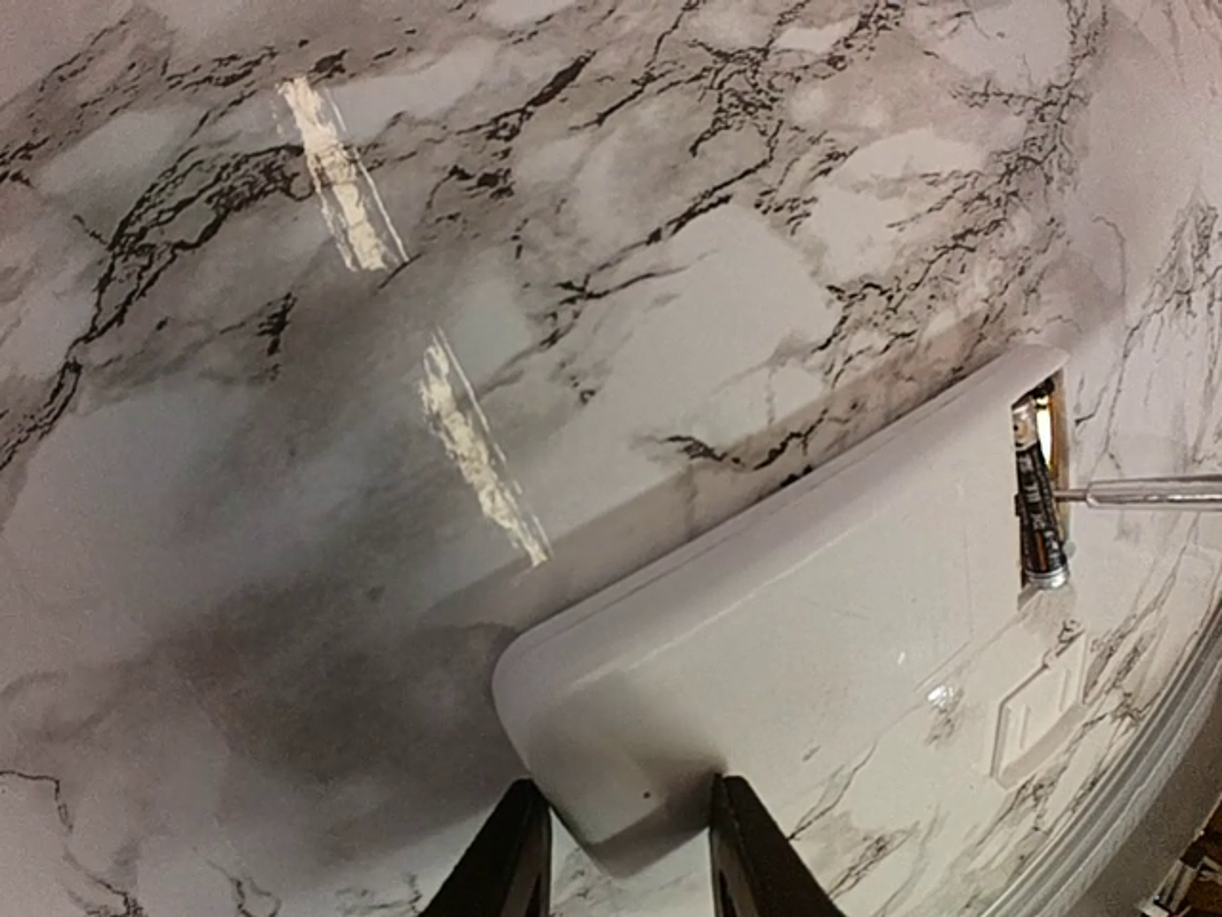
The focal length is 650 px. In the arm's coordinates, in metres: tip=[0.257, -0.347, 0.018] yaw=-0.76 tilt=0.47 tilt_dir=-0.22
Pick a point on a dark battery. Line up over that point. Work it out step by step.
Dark battery: pixel (1045, 564)
Spot straight below the gripper: (629, 807)
Offset right in the picture: about 0.095 m
Offset up in the picture: about 0.027 m
Picture right, in the arm's axes = (cos(yaw), sin(yaw)) = (cos(-0.76), sin(-0.76)) = (0.725, -0.689)
Picture up, in the arm's axes = (-sin(yaw), cos(yaw)) = (0.689, 0.725)
Move = offset right * picture right + offset up * picture up = 0.095 * (0.725, -0.689) + 0.027 * (0.689, 0.725) = (0.087, -0.046) m
Target = tip + move = (0.257, -0.347) + (0.087, -0.046) = (0.344, -0.393) m
Distance to move = sqrt(0.087^2 + (-0.046)^2) = 0.098 m
Lined up before the move (within 0.02 m)? 0.098 >= 0.02, so no
